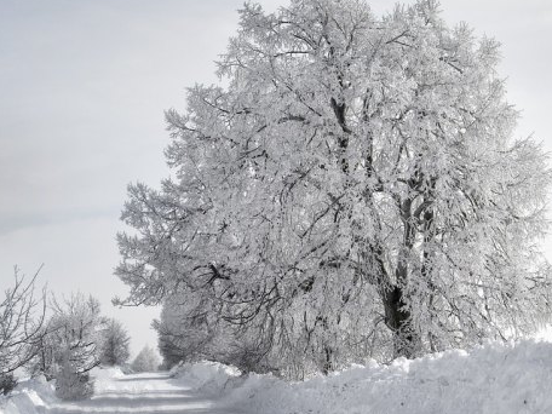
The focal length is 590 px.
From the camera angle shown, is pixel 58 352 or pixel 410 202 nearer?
pixel 410 202

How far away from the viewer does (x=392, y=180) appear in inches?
544

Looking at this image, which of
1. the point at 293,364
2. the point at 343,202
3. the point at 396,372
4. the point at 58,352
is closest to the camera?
the point at 396,372

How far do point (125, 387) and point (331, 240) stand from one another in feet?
76.5

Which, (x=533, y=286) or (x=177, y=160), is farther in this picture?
(x=177, y=160)

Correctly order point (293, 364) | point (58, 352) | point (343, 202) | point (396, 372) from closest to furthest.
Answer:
point (396, 372)
point (343, 202)
point (293, 364)
point (58, 352)

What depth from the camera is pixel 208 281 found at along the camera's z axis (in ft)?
53.2

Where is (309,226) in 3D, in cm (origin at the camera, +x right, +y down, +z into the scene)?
(81, 49, 1461)

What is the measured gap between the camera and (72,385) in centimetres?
2399

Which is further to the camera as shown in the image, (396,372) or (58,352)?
(58,352)

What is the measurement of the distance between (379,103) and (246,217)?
13.6 feet

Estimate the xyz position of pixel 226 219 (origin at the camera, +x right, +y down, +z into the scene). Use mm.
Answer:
(-1233, 314, 14768)

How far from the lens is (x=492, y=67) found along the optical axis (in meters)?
15.7

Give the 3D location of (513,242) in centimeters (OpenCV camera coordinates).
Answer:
(589, 88, 1500)

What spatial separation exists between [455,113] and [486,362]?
25.5ft

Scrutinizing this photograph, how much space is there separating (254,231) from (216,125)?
364 centimetres

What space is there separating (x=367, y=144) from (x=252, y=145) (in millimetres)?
3138

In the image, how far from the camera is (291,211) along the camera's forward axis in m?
14.0

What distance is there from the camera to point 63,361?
24574mm

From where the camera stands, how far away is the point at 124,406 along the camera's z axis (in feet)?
62.4

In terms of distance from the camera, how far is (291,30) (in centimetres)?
1512

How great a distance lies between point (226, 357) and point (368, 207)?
43.2ft

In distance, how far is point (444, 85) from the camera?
47.4ft
